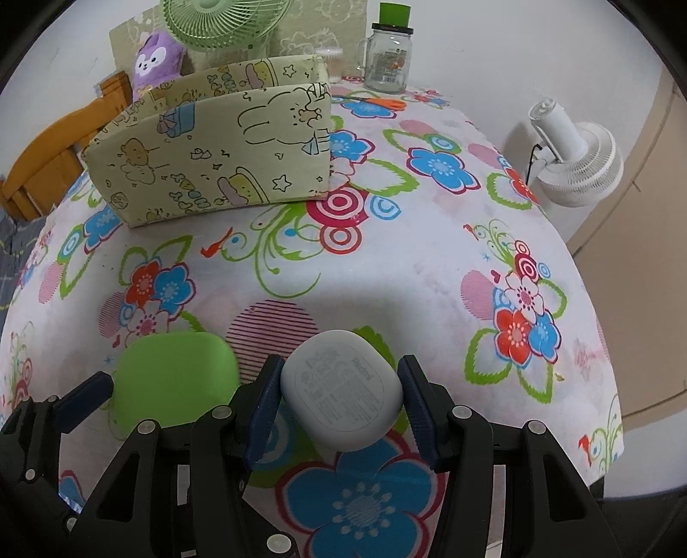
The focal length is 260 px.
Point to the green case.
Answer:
(176, 381)

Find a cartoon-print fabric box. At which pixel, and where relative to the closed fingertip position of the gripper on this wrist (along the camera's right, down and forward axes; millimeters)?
(214, 150), offset (-85, -131, 12)

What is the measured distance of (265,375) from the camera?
98 millimetres

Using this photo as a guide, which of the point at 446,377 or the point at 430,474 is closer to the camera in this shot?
the point at 430,474

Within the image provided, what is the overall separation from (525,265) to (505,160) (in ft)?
0.651

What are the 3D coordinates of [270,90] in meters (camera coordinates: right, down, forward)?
(-0.041, -0.118, 0.116)

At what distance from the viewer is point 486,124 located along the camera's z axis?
1.751 ft

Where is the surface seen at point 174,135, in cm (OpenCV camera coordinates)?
(-10.7, -10.2, 12.2)

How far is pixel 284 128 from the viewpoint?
0.139 meters

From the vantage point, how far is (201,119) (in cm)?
11.8

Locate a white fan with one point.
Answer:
[576,158]

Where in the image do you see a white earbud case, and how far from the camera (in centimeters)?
(343,394), 9.7 centimeters

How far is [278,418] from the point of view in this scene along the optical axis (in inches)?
4.87

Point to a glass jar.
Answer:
(388,56)

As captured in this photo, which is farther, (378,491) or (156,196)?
(156,196)

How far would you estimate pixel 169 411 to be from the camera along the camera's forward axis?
0.112 m

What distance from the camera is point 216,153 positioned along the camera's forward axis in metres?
0.144

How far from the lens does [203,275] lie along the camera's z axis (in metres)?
0.165

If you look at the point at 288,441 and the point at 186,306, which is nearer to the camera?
the point at 288,441

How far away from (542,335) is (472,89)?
0.643 metres

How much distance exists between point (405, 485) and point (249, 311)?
0.436 ft

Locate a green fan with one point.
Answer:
(219, 21)

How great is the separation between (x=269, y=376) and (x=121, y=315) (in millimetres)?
145
